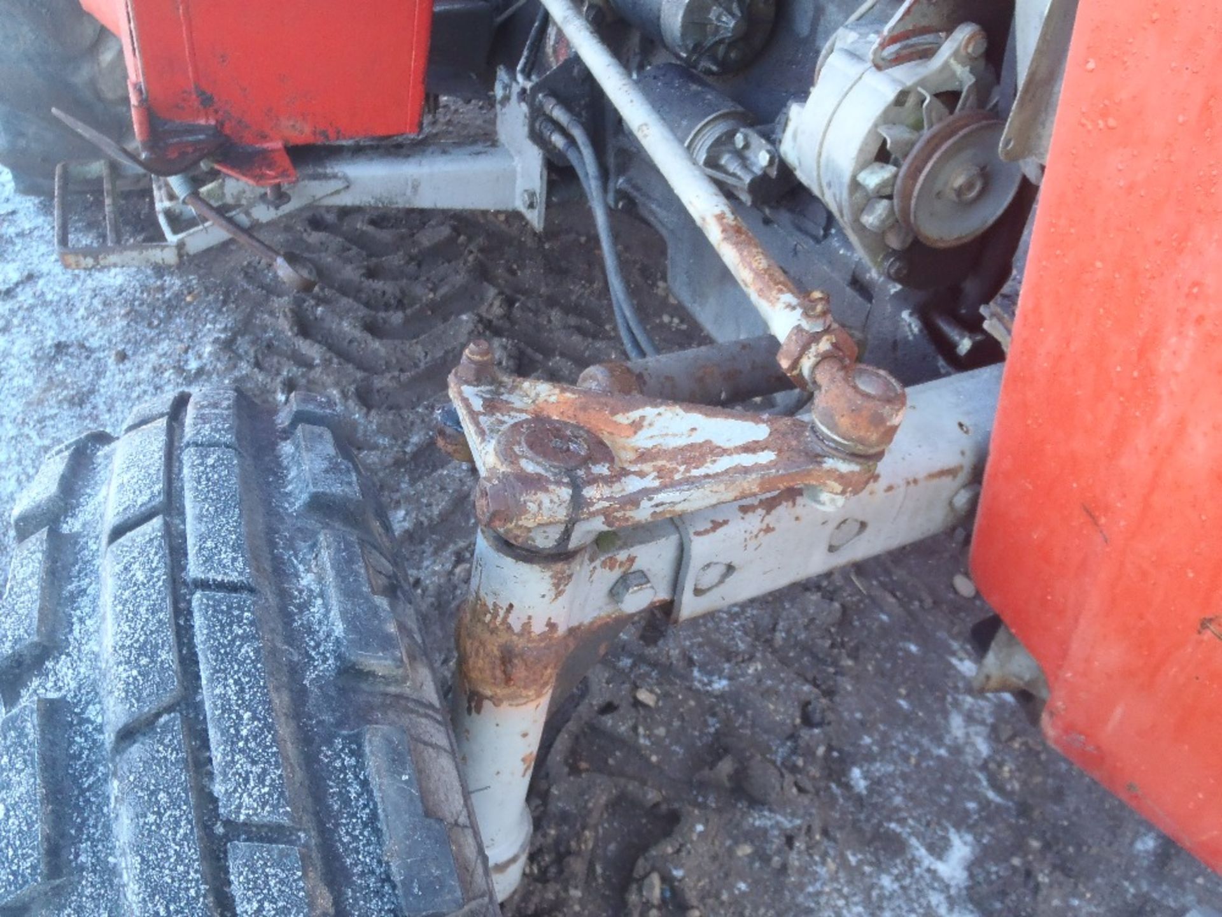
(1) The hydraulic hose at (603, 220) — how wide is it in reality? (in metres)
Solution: 0.02 metres
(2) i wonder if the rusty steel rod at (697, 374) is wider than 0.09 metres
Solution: no
